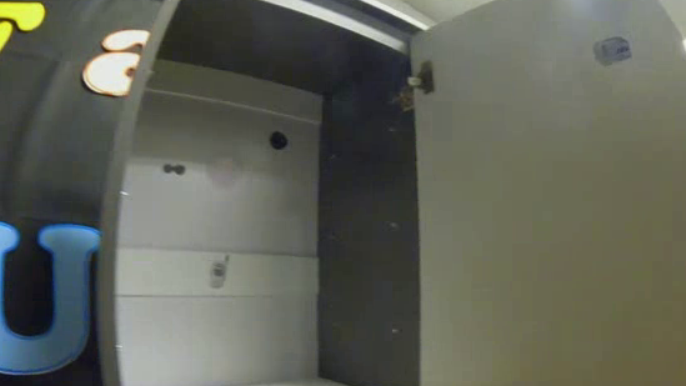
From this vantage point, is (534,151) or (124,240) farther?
(124,240)

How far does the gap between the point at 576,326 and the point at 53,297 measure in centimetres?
77.4

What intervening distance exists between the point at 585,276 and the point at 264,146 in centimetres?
57.1

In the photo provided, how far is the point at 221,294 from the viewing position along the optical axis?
23.59 inches

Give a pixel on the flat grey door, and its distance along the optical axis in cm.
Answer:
(574, 259), 32.3 cm

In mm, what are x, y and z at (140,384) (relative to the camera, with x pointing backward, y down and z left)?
(-485, 307, 318)

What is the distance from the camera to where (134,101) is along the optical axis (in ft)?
1.007

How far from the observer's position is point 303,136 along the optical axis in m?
0.764

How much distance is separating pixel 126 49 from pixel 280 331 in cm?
80.8

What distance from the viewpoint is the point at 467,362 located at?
1.286 feet

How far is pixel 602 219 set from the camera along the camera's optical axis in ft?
1.011

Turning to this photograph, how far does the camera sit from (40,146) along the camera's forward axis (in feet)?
2.023

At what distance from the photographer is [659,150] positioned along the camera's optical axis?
27.3 centimetres

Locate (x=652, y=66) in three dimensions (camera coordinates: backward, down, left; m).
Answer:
(-0.282, -0.160, -0.284)

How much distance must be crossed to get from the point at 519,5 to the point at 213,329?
68.4 cm

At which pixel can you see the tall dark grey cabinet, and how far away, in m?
(254, 234), 0.660 m

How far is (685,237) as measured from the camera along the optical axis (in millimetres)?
241

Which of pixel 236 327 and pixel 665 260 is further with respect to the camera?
pixel 236 327

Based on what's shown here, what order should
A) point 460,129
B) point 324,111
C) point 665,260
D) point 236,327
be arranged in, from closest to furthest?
point 665,260 → point 460,129 → point 236,327 → point 324,111
